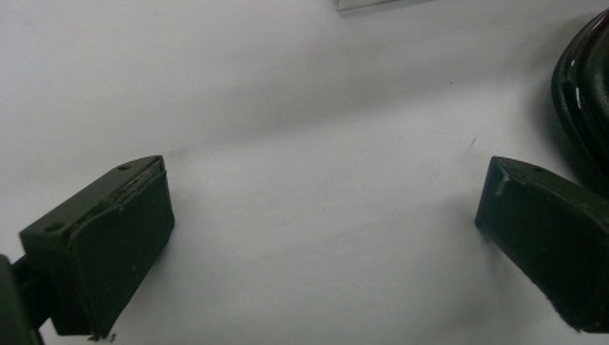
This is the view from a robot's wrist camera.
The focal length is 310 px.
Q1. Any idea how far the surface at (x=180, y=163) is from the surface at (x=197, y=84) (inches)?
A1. roughly 1.3 inches

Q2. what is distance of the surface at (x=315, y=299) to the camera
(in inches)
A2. Close to 3.7 inches.

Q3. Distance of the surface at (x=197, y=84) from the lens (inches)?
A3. It's roughly 4.7 inches from the lens.

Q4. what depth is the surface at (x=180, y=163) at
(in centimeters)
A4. Roughly 10.9 centimeters from the viewpoint.

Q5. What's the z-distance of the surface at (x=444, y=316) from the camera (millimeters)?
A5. I'd say 94 millimeters.

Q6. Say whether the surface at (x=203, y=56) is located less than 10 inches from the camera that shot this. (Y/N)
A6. Y.

